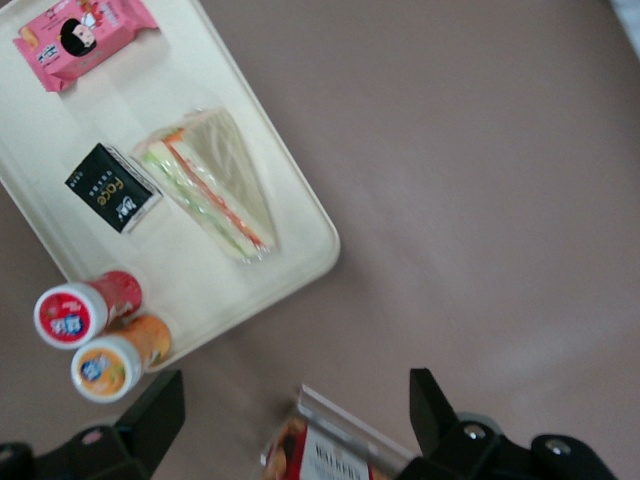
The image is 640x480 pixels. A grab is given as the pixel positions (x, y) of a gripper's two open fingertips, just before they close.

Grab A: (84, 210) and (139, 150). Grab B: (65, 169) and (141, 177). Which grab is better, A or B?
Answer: A

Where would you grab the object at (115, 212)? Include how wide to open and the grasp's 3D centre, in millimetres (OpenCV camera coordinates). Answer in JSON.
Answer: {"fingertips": [[105, 227], [127, 143]], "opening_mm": 88, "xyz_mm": [-210, -55, 387]}

